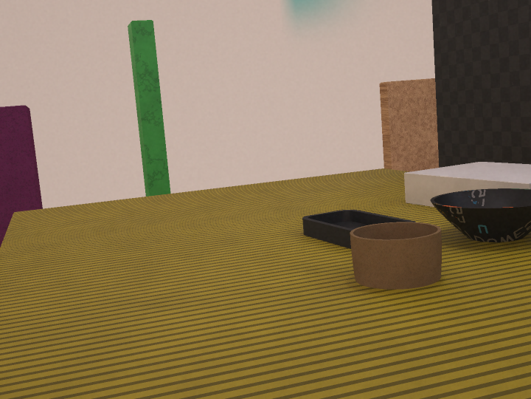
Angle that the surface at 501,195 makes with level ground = 54 deg
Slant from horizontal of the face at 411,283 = 85 deg
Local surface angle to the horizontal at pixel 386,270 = 87 deg
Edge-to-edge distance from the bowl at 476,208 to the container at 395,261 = 3.1 inches
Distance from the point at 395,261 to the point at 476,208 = 6.0 inches
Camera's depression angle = 8 deg
